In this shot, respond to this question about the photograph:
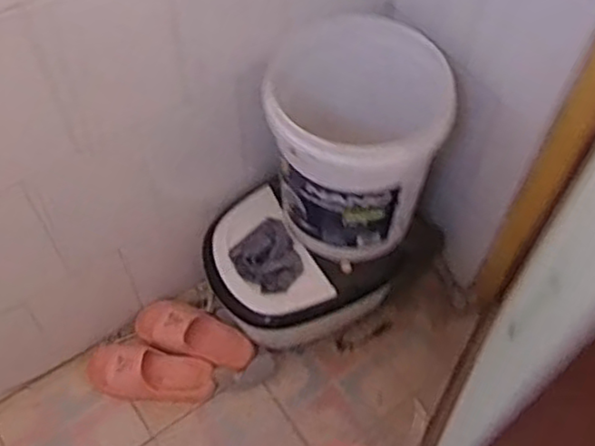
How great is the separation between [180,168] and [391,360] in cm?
71.2

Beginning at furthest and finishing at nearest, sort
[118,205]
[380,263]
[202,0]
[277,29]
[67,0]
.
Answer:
[380,263], [118,205], [277,29], [202,0], [67,0]

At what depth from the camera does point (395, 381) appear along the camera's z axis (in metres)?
1.669

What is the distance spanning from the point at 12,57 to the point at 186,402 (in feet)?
2.968

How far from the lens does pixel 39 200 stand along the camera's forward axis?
3.932 feet

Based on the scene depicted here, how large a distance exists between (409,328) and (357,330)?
12.8 centimetres

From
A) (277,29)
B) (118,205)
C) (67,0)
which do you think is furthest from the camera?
(118,205)

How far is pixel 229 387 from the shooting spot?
1.593m

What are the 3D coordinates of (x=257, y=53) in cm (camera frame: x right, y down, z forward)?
(-7.2, -30.4, 122.5)

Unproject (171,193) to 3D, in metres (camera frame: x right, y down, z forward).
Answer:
(-0.262, -0.062, 1.435)

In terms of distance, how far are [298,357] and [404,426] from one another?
0.302 m

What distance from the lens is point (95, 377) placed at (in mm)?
1599

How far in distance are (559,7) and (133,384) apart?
117.5cm

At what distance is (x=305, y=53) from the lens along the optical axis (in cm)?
126.3

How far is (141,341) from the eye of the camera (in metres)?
1.651

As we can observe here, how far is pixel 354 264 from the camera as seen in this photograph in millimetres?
1426

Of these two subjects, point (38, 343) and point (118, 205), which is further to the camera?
point (38, 343)

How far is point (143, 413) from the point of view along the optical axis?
1569 mm

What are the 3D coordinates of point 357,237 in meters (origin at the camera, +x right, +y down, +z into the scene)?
(0.119, 0.029, 1.341)

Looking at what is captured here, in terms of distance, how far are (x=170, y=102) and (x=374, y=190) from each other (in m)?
0.393

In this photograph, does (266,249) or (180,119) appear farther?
(266,249)

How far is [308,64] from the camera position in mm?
1283
